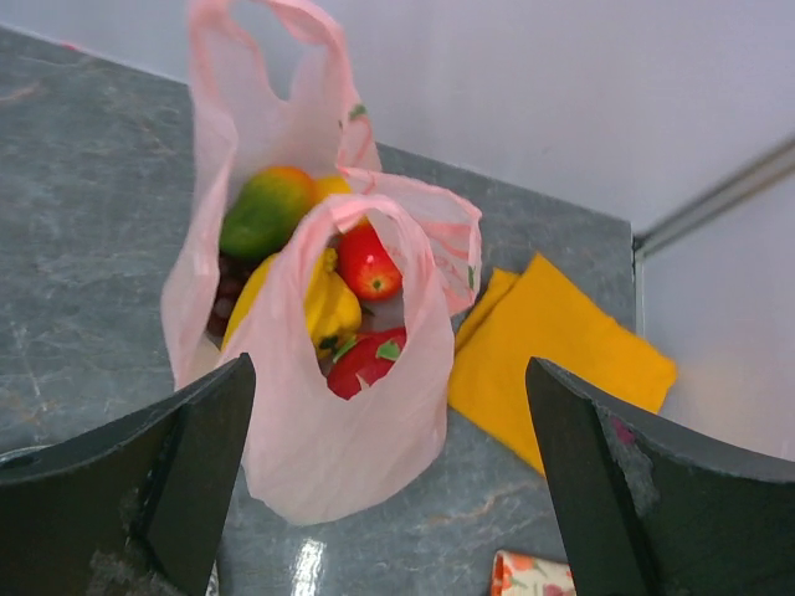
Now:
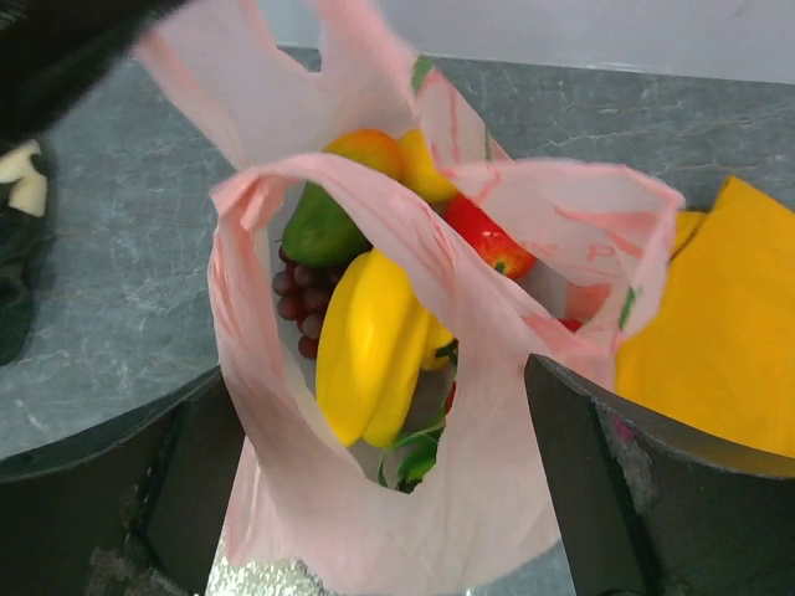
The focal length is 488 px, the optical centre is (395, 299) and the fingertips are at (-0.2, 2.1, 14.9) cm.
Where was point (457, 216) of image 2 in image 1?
[352, 243]
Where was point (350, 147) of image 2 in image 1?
[277, 175]
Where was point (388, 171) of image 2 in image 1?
[302, 202]
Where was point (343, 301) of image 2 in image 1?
[255, 287]
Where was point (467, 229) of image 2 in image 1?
[357, 252]
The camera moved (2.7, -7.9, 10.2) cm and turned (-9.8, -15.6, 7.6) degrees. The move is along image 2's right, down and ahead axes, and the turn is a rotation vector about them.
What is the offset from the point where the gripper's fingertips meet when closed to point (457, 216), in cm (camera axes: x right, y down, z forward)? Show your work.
Same point in image 1: (352, 243)
Lens distortion: small
With the camera's turn undone = (352, 243) rotated by (9.8, 15.6, -7.6) degrees = (474, 152)
Parallax in y = 152 - 216 = -64 px
Pixels from centre = 152 - 299 = -147 px
Depth = (focal length × move down - pixels from centre × move ahead) / parallax = (488 × (-7.9) - (-147) × 10.2) / (-64) = (-3855.2 - (-1499.4)) / (-64) = -2355.8 / (-64) = 36.8 cm
Right of the camera = (x - centre x) × depth / focal length = (457 - 395) × 36.8 / 488 = 4.7 cm
Down from the camera = (y - centre y) × depth / focal length = (216 - 299) × 36.8 / 488 = -6.3 cm
Offset = (right, down, depth) - fingertips = (4.7, -6.3, 36.8) - (-0.2, 2.1, 14.9) = (4.9, -8.4, 21.9) cm
Between the fingers? no
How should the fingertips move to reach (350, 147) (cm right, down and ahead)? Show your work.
Same point in image 1: (277, 175)
Lens distortion: small
With the camera's turn undone = (277, 175) rotated by (9.8, 15.6, -7.6) degrees = (388, 95)
Parallax in y = 95 - 147 = -52 px
Pixels from centre = 95 - 299 = -204 px
Depth = (focal length × move down - pixels from centre × move ahead) / parallax = (488 × (-7.9) - (-204) × 10.2) / (-52) = (-3855.2 - (-2080.8)) / (-52) = -1774.4 / (-52) = 34.1 cm
Right of the camera = (x - centre x) × depth / focal length = (350 - 395) × 34.1 / 488 = -3.1 cm
Down from the camera = (y - centre y) × depth / focal length = (147 - 299) × 34.1 / 488 = -10.6 cm
Offset = (right, down, depth) - fingertips = (-3.1, -10.6, 34.1) - (-0.2, 2.1, 14.9) = (-2.9, -12.7, 19.2) cm
Between the fingers? no
